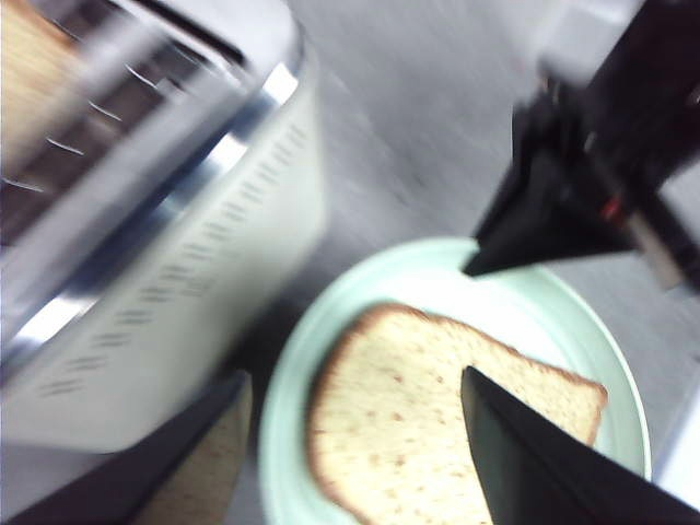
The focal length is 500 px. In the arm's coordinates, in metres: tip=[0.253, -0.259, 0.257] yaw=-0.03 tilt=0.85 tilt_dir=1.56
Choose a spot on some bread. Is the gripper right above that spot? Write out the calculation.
Bread: pixel (405, 436)
Where the gripper would land: (368, 451)
Offset right in the image: about 0.018 m
Offset up in the image: about 0.007 m
Image right, in the arm's axes = (cos(yaw), sin(yaw)) = (cos(-0.03), sin(-0.03)) = (1.000, -0.030)
Image up, in the arm's axes = (-sin(yaw), cos(yaw)) = (0.030, 1.000)
Move = offset right * image right + offset up * image up = 0.018 * (1.000, -0.030) + 0.007 * (0.030, 1.000) = (0.018, 0.006) m
Goal = tip + move = (0.253, -0.259) + (0.018, 0.006) = (0.271, -0.253) m
Distance to move = sqrt(0.018^2 + 0.006^2) = 0.019 m
Lined up (within 0.02 m)? 0.019 < 0.02, so yes
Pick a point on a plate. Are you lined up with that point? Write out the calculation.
Plate: pixel (569, 316)
Where the gripper would land: (368, 451)
Offset right in the image: about 0.113 m
Offset up in the image: about 0.071 m
Image right, in the arm's axes = (cos(yaw), sin(yaw)) = (cos(-0.03), sin(-0.03)) = (1.000, -0.030)
Image up, in the arm's axes = (-sin(yaw), cos(yaw)) = (0.030, 1.000)
Move = offset right * image right + offset up * image up = 0.113 * (1.000, -0.030) + 0.071 * (0.030, 1.000) = (0.115, 0.068) m
Goal = tip + move = (0.253, -0.259) + (0.115, 0.068) = (0.368, -0.191) m
Distance to move = sqrt(0.115^2 + 0.068^2) = 0.134 m
Lined up (within 0.02 m)? 0.134 >= 0.02, so no
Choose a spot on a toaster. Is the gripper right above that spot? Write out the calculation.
Toaster: pixel (164, 251)
Where the gripper would land: (368, 451)
Offset right in the image: about -0.085 m
Offset up in the image: about 0.074 m
Image right, in the arm's axes = (cos(yaw), sin(yaw)) = (cos(-0.03), sin(-0.03)) = (1.000, -0.030)
Image up, in the arm's axes = (-sin(yaw), cos(yaw)) = (0.030, 1.000)
Move = offset right * image right + offset up * image up = -0.085 * (1.000, -0.030) + 0.074 * (0.030, 1.000) = (-0.083, 0.077) m
Goal = tip + move = (0.253, -0.259) + (-0.083, 0.077) = (0.170, -0.182) m
Distance to move = sqrt((-0.083)^2 + 0.077^2) = 0.113 m
Lined up (within 0.02 m)? 0.113 >= 0.02, so no
